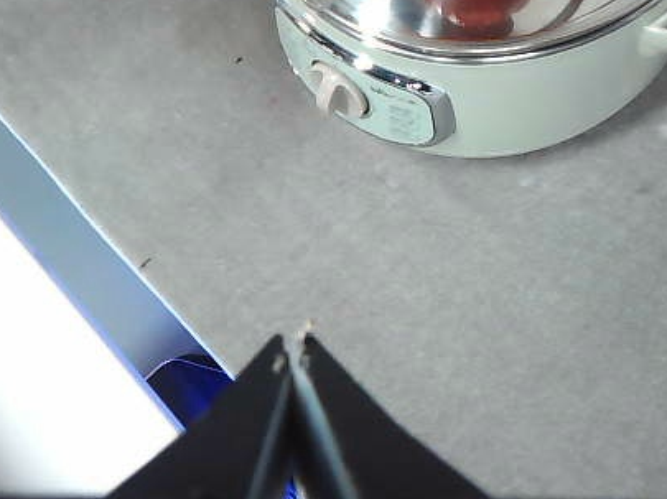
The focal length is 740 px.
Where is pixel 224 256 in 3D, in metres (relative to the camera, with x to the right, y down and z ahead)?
(-0.071, 0.004, 0.479)

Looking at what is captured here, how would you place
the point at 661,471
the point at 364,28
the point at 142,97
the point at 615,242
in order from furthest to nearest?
the point at 142,97
the point at 615,242
the point at 661,471
the point at 364,28

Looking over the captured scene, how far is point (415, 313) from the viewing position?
45.3 cm

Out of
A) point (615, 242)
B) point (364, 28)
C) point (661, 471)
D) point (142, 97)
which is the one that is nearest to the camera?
point (364, 28)

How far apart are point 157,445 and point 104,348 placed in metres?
0.073

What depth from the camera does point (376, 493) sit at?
3.20 inches

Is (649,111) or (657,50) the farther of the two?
(649,111)

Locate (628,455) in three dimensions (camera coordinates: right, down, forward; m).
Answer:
(0.157, 0.110, 0.416)

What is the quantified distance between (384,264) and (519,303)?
0.271ft

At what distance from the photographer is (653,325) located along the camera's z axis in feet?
1.417

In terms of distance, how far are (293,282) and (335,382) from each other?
0.362 m

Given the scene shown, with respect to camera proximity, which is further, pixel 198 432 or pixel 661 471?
pixel 661 471

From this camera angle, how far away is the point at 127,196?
0.498 meters

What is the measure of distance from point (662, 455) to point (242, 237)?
270 millimetres

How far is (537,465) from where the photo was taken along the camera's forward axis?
1.383ft

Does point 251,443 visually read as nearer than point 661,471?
Yes

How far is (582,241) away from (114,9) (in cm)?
36.9

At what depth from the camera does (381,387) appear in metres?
0.445

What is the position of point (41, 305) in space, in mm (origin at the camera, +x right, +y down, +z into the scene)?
(-196, 38, 494)

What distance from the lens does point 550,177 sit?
463 mm

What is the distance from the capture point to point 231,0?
0.531m

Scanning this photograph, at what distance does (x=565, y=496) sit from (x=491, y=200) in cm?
17.2

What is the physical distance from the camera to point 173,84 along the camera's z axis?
519 mm
